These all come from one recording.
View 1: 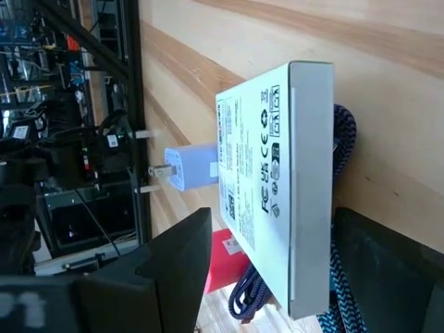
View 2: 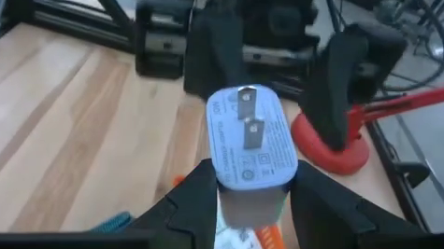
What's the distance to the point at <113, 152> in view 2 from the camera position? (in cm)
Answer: approximately 41.6 centimeters
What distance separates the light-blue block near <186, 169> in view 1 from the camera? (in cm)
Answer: approximately 17.9 centimeters
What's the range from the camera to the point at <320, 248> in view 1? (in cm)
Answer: approximately 8.6 centimeters
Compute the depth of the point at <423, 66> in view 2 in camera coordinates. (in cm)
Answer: approximately 332.9 centimeters
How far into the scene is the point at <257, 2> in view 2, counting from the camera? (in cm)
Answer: approximately 20.3 centimeters
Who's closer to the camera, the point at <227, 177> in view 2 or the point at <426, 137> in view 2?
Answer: the point at <227, 177> in view 2
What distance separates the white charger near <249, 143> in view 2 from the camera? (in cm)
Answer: approximately 10.1 centimeters
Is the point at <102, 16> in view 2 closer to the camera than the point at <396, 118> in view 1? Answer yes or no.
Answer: no
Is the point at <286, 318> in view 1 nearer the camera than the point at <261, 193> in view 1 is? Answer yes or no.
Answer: no
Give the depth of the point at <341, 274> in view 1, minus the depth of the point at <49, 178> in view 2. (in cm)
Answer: -25.0 centimeters
